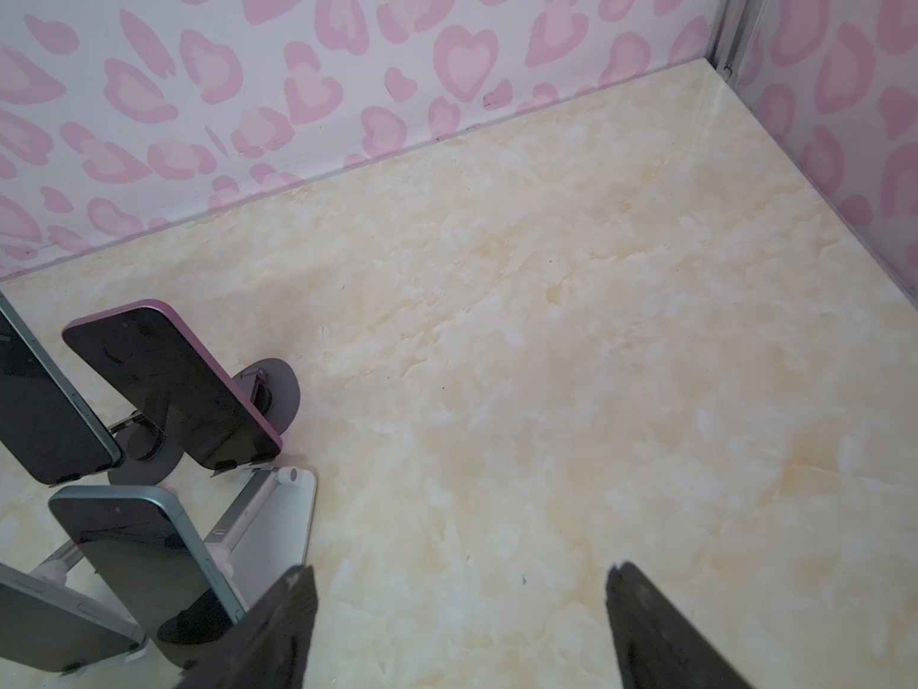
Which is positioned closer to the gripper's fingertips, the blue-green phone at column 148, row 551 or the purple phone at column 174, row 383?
The blue-green phone.
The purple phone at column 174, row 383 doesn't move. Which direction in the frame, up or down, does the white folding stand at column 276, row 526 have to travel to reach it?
Up.
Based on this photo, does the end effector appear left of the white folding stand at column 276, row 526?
No.
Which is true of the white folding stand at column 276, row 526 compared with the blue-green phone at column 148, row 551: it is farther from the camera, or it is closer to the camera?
Farther.
